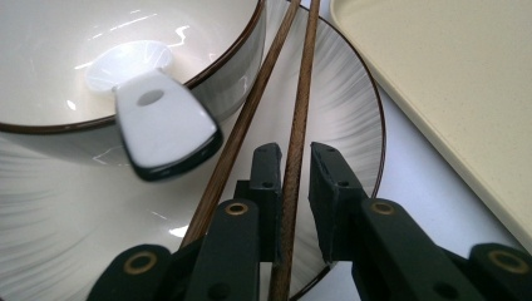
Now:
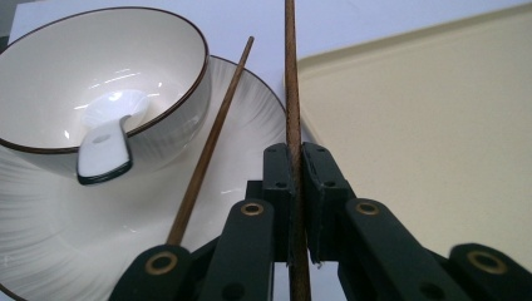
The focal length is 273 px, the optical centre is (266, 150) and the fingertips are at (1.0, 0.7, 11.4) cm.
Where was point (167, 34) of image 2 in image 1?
out of view
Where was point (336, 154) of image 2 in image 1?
[414, 103]
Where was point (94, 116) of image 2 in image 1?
[102, 77]
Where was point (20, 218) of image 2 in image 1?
[32, 224]
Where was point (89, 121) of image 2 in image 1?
[97, 84]
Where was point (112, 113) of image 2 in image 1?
[124, 72]
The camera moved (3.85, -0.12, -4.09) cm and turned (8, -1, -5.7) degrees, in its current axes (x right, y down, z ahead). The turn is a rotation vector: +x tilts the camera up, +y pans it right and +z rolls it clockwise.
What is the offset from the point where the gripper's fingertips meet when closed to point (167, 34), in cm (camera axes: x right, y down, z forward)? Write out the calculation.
In image 1: out of view, so can't triangulate
Depth ≈ 17.6 cm
Right of the camera = (x - centre x) · depth / focal length = (167 - 266) · 17.6 / 273 = -6.4 cm
Down from the camera = (y - centre y) · depth / focal length = (34 - 150) · 17.6 / 273 = -7.5 cm
Offset = (right, down, depth) - fingertips = (-6.4, -7.5, 17.6) - (1.0, 0.7, 11.4) = (-7.4, -8.2, 6.2) cm
Would the fingertips close on that exact spot? no
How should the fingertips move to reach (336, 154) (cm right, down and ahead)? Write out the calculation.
In image 1: (414, 103)
Lens distortion: small
With the camera's turn undone = (414, 103) rotated by (-8, 1, 5.7) degrees = (421, 156)
Parallax in x = 421 - 336 = 85 px
Pixels from centre = 421 - 266 = 155 px
Depth = (focal length · move right - pixels from centre · move ahead) / parallax = (273 · 3.85 - 155 · (-4.09)) / 85 = (1051.05 - (-633.95)) / 85 = 1685 / 85 = 19.8 cm
Right of the camera = (x - centre x) · depth / focal length = (336 - 266) · 19.8 / 273 = 5.1 cm
Down from the camera = (y - centre y) · depth / focal length = (154 - 150) · 19.8 / 273 = 0.3 cm
Offset = (right, down, depth) - fingertips = (5.1, 0.3, 19.8) - (1.0, 0.7, 11.4) = (4.1, -0.4, 8.4) cm
Would the fingertips close on that exact spot? no
